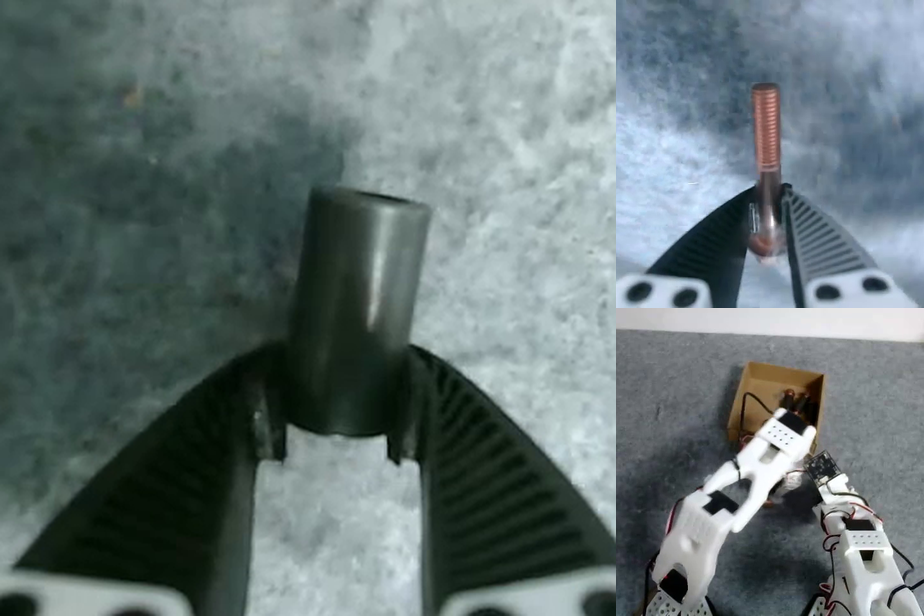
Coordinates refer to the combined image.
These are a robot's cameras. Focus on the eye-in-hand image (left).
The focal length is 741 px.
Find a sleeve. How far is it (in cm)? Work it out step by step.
Location: (356, 297)
Opposite edges: (330, 434), (372, 193)
Apparent size = √((372 − 330)² + (434 − 193)²) = 245 px
Physical size ≈ 3.7 cm
Depth = focal length × physical size ÷ apparent size = 741 × 3.7 ÷ 245 = 11.2 cm
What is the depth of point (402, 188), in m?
0.14
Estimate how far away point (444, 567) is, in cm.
8.2
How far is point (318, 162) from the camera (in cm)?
13.8
